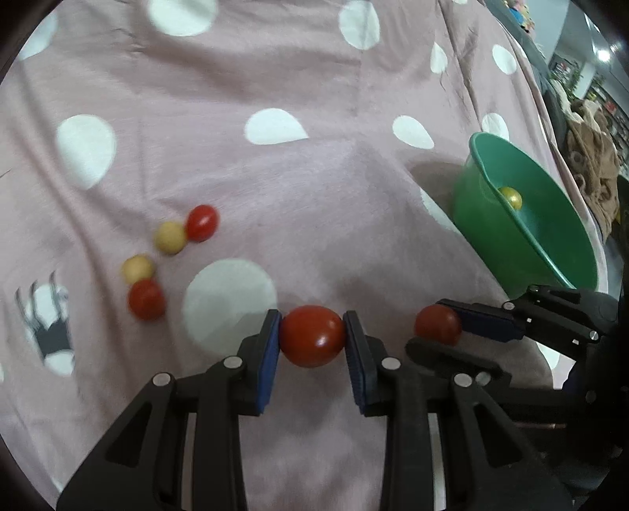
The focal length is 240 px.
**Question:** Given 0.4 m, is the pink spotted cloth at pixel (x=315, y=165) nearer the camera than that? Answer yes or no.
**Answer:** Yes.

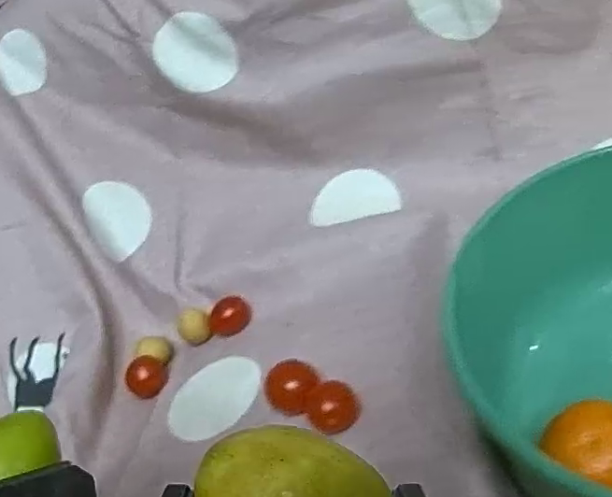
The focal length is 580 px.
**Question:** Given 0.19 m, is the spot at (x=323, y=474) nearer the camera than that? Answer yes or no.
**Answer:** Yes.

